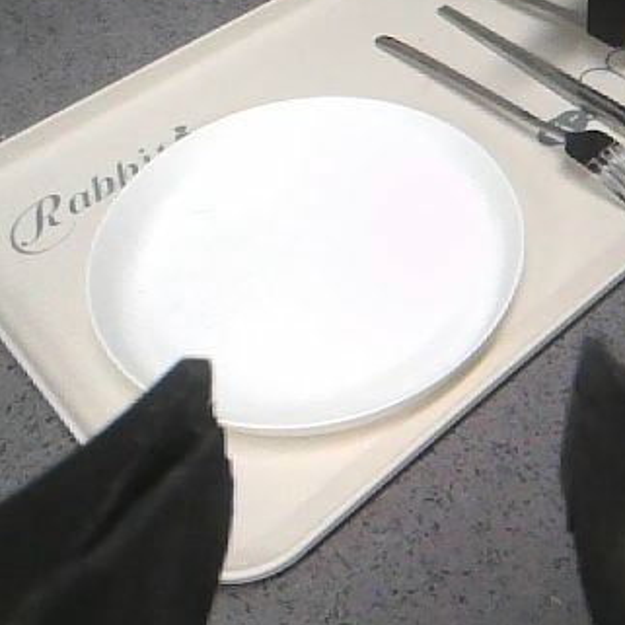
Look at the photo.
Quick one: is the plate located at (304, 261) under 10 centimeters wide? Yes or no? no
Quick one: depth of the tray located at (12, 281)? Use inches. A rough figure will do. 17 inches
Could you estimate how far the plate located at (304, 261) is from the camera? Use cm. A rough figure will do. 41 centimeters
